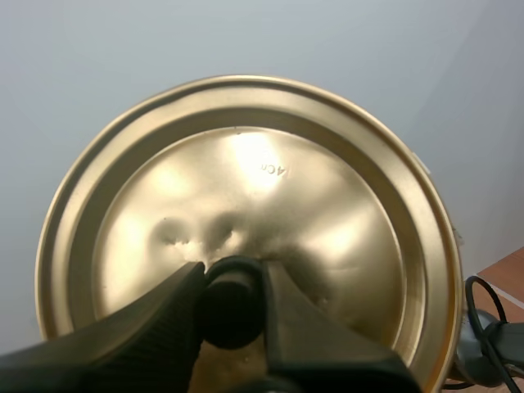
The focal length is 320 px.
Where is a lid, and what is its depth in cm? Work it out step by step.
Position in the image: (245, 179)
Edges: (56, 193), (456, 248)
Size in the image = sqrt((456 - 56)^2 + (248 - 193)^2) = 404 px
Physical size: about 16.7 cm
Distance = focal length * physical size / size in the image = 320 * 16.7 / 404 = 13.2 cm
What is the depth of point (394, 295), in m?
0.134
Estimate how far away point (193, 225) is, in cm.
14.1
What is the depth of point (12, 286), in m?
0.418
